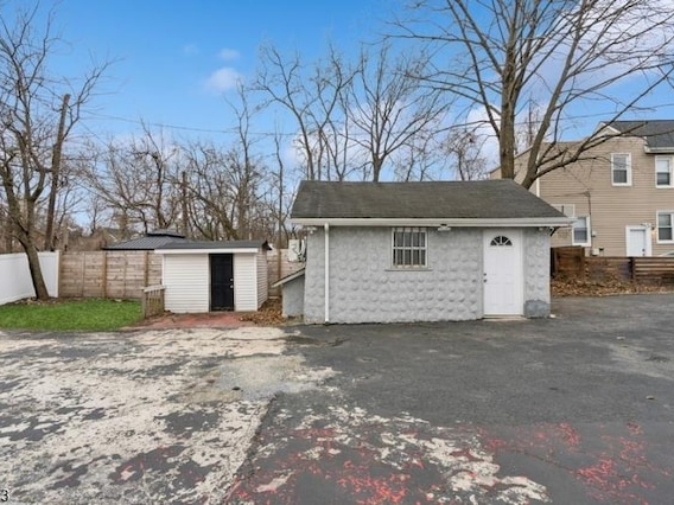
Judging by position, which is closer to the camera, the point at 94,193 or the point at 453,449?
the point at 453,449

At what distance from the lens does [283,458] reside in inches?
124

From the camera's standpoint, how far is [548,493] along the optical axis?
2687 mm

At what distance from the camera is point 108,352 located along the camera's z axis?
22.5 ft

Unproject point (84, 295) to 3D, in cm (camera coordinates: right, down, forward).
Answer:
(-959, 164, 1442)

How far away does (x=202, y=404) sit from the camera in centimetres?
434

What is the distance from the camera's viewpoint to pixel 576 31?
14142 millimetres

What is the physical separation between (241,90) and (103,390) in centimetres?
1964

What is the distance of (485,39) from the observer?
604 inches

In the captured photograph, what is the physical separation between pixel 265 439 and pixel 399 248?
6.55 metres

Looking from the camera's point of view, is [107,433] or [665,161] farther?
[665,161]

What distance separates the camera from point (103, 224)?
28.3m

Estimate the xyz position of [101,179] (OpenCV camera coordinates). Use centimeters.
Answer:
(-1350, -418, 2176)

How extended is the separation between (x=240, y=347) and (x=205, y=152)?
1789cm

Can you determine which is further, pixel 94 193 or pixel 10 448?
pixel 94 193

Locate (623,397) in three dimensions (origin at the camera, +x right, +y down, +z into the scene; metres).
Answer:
(3.25, 1.65, 4.50)

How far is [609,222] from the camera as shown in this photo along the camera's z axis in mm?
18902

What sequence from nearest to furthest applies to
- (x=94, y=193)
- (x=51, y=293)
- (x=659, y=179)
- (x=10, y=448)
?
(x=10, y=448) < (x=51, y=293) < (x=659, y=179) < (x=94, y=193)

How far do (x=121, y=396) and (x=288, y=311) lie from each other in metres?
5.76

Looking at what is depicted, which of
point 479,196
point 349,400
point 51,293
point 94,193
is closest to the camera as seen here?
point 349,400

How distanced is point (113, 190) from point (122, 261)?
414 inches

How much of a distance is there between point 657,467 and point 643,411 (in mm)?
1307

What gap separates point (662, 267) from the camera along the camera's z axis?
1449 cm
